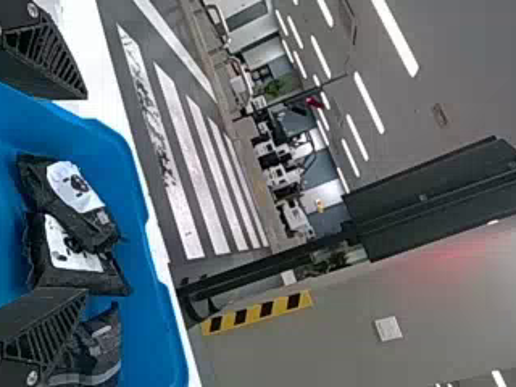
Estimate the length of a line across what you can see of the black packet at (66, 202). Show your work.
Physical size: about 12.4 cm
Endpoints: (32, 155), (101, 250)
Size in the image = sqrt((101 - 32)^2 + (250 - 155)^2) = 117 px
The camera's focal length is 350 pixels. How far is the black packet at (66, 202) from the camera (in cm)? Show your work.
Distance = focal length * physical size / size in the image = 350 * 12.4 / 117 = 37.1 cm
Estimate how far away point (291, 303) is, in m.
2.300
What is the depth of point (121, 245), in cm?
43.3
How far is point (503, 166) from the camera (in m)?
1.440
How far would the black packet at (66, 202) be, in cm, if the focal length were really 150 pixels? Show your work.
Distance = focal length * physical size / size in the image = 150 * 12.4 / 117 = 15.9 cm
